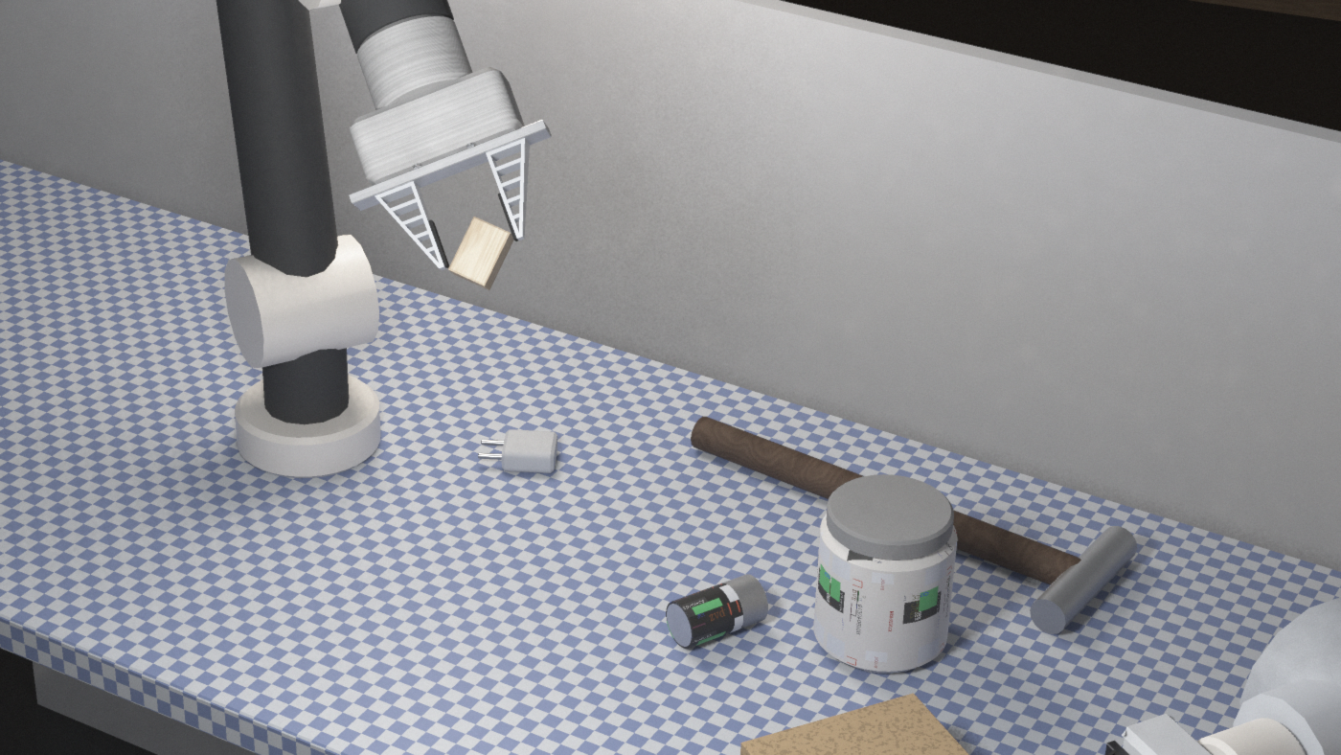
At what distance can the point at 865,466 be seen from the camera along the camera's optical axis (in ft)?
6.163

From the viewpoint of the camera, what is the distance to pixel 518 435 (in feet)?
6.127

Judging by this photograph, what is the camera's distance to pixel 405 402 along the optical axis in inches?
76.37

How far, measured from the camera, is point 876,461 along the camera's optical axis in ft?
6.183

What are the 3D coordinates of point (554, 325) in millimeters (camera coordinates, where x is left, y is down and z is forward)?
(108, -49, 2352)

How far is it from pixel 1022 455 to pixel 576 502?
19.37 inches

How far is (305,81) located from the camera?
5.753 ft

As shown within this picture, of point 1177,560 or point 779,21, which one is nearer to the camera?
point 1177,560

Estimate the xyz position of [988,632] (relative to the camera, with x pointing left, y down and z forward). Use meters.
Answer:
(-0.214, 0.172, 1.702)

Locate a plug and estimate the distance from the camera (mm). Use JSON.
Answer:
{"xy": [525, 451], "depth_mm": 1849}

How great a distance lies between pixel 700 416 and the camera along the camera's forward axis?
1.934 metres

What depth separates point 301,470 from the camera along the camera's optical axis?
6.025ft

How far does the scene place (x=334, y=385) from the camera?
6.033 feet

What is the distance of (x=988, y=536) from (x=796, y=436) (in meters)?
0.208

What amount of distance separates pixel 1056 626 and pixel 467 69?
55.2 cm

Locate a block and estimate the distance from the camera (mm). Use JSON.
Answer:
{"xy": [481, 253], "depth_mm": 1481}

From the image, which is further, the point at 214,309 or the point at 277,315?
the point at 214,309

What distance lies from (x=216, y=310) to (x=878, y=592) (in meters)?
0.693

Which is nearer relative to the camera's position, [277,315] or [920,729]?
[920,729]
